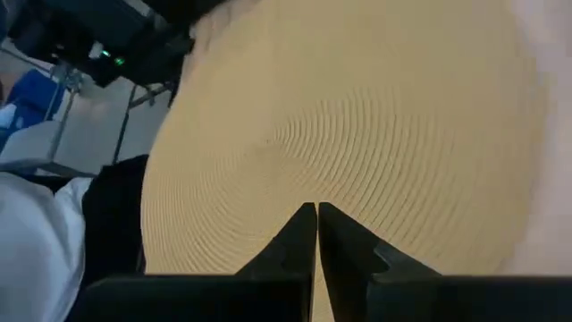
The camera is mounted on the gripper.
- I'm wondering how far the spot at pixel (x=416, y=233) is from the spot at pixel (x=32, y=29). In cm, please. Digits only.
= 61.7
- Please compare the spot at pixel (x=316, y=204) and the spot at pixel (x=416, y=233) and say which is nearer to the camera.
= spot at pixel (x=416, y=233)
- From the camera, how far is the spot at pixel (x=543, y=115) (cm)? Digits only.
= 14.8
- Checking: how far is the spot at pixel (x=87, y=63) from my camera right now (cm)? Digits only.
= 54.0
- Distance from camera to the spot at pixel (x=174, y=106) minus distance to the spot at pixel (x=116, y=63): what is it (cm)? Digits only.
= -16.0
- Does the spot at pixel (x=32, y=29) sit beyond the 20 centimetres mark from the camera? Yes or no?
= yes
